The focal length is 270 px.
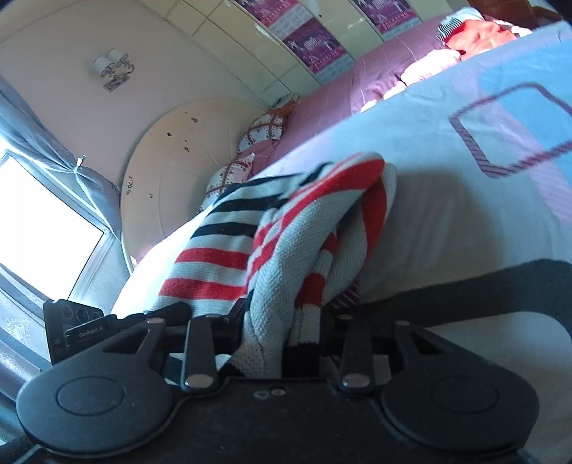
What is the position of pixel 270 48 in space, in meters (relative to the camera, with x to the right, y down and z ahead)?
(-0.098, -1.857, 2.032)

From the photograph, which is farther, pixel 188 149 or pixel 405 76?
pixel 188 149

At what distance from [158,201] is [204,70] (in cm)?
158.1

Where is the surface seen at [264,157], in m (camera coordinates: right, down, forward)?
(-0.107, -0.563, 1.644)

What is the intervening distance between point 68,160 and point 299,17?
2141 mm

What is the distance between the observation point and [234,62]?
2203 mm

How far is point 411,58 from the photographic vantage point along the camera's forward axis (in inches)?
34.34

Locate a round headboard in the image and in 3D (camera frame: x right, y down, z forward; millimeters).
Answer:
(178, 178), at (-688, -453, 1676)

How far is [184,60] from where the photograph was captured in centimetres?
201.1

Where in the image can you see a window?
(39, 228)

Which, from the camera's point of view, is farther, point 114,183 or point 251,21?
point 251,21

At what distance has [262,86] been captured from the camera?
2384 mm

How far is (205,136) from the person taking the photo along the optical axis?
192.4cm

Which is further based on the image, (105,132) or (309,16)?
(309,16)

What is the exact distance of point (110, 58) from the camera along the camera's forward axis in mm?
1436

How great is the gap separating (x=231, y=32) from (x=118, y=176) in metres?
1.75

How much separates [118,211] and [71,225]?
341 mm

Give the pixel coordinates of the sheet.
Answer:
(464, 199)

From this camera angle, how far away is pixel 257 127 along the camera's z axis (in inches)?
71.66

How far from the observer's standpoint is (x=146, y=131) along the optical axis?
5.376ft
